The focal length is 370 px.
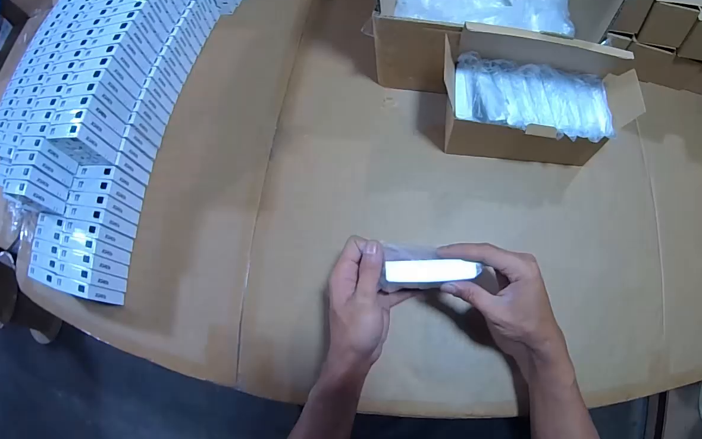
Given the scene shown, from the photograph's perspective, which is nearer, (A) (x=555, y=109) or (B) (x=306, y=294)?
(A) (x=555, y=109)

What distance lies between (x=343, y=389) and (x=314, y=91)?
0.420 metres

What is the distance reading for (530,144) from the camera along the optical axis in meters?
0.458

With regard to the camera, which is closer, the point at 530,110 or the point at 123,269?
the point at 530,110

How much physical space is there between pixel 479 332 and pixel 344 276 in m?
0.203

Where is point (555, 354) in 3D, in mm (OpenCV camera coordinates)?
(201, 145, 314)

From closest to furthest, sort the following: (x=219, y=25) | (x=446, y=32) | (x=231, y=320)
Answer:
(x=446, y=32) → (x=231, y=320) → (x=219, y=25)

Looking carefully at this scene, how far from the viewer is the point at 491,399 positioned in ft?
1.310

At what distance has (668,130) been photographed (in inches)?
17.80

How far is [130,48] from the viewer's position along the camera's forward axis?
431 millimetres

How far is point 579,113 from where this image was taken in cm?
37.8

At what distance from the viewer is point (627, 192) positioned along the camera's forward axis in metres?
0.437

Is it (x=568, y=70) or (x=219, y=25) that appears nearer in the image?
(x=568, y=70)

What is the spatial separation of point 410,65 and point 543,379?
1.367 feet

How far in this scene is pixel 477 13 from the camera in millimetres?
469

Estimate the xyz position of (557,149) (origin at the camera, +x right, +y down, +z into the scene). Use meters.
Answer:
(0.291, -0.094, 0.452)

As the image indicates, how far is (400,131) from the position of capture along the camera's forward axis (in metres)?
0.504

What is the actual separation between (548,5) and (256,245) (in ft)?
1.841

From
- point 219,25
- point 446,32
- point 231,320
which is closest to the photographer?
point 446,32

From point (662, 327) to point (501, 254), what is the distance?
34.2 centimetres

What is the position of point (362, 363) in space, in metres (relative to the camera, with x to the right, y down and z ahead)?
(0.007, 0.139, 0.335)

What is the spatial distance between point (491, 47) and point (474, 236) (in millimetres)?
238

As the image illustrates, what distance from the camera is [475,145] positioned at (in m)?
0.472
